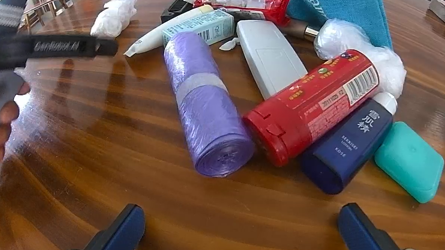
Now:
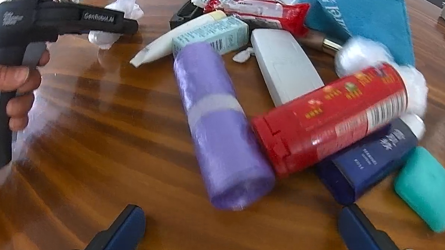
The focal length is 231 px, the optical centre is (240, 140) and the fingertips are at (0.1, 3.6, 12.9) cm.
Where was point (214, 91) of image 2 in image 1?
[199, 70]
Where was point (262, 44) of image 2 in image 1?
[246, 33]
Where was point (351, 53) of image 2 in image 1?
[328, 35]
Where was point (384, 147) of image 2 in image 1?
[361, 130]
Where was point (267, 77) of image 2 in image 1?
[250, 62]
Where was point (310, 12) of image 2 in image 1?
[291, 2]
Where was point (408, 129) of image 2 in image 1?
[382, 108]
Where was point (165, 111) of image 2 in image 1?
[157, 95]
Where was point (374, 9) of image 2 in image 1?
out of view
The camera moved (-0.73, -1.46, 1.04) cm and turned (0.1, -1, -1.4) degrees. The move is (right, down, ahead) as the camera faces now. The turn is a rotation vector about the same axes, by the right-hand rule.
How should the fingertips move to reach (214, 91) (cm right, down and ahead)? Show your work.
In image 1: (199, 70)
Lens distortion: too large to triangulate
Depth by eye ≈ 12.5 cm
Right of the camera = (x - centre x) × depth / focal length = (214 - 240) × 12.5 / 231 = -1.4 cm
Down from the camera = (y - centre y) × depth / focal length = (91 - 140) × 12.5 / 231 = -2.7 cm
From the fingertips = (right, down, depth) - fingertips = (-1.4, -2.7, 12.5) - (0.1, 3.6, 12.9) = (-1.5, -6.3, -0.4) cm
Between the fingers? no
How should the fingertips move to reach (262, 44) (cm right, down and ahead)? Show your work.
In image 1: (246, 33)
Lens distortion: too large to triangulate
Depth by eye ≈ 17.3 cm
Right of the camera ≈ 1.8 cm
Down from the camera ≈ -7.7 cm
From the fingertips = (right, down, depth) - fingertips = (1.8, -7.7, 17.3) - (0.1, 3.6, 12.9) = (1.7, -11.3, 4.4) cm
Between the fingers? no
